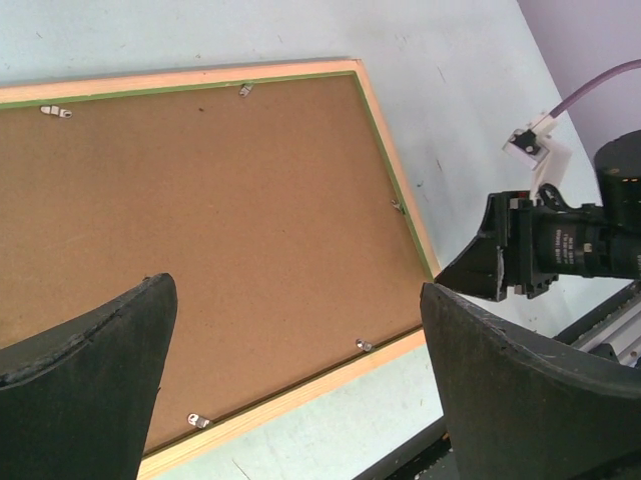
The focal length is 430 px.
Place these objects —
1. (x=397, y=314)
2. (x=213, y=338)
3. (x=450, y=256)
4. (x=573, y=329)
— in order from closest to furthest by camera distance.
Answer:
(x=213, y=338)
(x=397, y=314)
(x=450, y=256)
(x=573, y=329)

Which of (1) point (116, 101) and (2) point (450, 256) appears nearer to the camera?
(1) point (116, 101)

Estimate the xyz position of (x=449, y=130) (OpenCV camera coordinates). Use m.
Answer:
(0.172, -0.147, 0.587)

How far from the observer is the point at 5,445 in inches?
2.48

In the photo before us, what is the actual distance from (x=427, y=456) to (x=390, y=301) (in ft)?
0.554

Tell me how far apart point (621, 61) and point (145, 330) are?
2.701 ft

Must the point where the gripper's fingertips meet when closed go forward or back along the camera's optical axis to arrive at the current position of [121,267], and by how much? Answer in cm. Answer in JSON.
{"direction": "forward", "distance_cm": 21.1}

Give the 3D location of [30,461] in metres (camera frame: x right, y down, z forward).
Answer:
(-0.049, 0.037, 0.069)

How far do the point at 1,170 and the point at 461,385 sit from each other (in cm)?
38.5

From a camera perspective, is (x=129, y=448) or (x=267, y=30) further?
(x=267, y=30)

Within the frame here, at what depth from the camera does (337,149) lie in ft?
1.598

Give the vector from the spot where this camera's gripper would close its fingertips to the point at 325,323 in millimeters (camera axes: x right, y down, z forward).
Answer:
(13, 65, 282)

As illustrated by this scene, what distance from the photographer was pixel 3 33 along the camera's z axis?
363 millimetres

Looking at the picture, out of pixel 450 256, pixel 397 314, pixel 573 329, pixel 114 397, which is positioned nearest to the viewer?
pixel 114 397

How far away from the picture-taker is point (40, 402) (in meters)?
0.071

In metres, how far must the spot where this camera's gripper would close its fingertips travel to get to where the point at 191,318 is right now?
0.255

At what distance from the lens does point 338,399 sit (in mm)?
429

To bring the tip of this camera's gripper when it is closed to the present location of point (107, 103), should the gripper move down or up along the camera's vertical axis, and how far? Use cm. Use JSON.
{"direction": "up", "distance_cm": 14.4}

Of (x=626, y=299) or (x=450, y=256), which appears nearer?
(x=450, y=256)

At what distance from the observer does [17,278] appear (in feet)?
1.068

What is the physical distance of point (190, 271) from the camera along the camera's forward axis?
38.5 centimetres

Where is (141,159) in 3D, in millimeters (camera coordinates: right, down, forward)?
(-165, -74, 387)

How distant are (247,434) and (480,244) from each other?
278 millimetres

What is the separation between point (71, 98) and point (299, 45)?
0.858 ft

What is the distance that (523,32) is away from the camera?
2.372 ft

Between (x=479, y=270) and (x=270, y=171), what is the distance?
0.228m

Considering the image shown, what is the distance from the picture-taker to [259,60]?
47.6 centimetres
